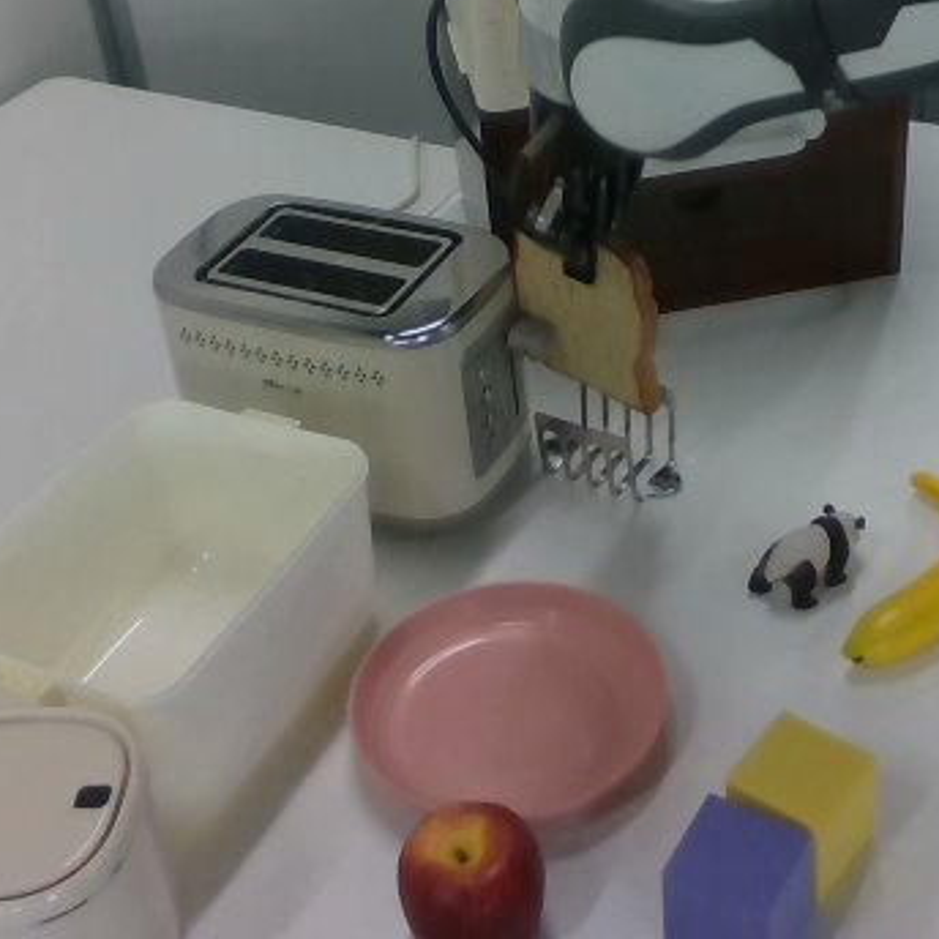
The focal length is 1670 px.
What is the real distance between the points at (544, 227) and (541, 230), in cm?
0.3
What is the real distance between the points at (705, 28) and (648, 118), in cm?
5.7
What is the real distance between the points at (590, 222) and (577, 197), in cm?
4.2
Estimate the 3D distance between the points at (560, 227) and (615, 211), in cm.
8.3
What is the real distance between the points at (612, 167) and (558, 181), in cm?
5.0
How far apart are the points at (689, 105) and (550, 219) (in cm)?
24.2
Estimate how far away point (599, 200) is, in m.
1.052
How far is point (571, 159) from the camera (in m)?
1.011
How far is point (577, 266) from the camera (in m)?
1.115
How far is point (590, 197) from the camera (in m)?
1.051
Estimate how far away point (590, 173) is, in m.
1.034
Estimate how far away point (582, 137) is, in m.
0.995
